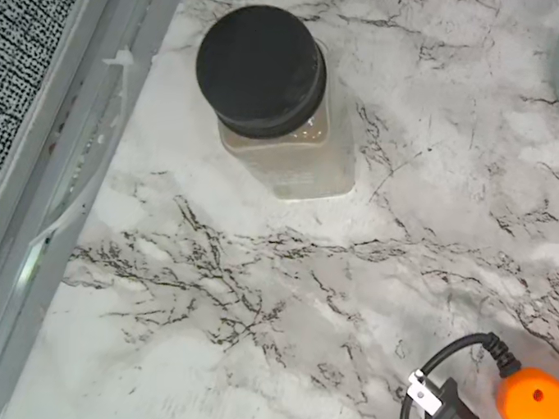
Question: What is the distance between the camera and the worktop at (483, 236)?
Answer: 26.9 cm.

Question: please estimate depth for point (80, 265)
Answer: 31.7 cm.

Question: Could you estimate how far point (308, 111) is from the camera?
Answer: 19.8 cm.

Question: Determine the distance from the worktop at (483, 236) to point (308, 111).
Answer: 12.7 cm.

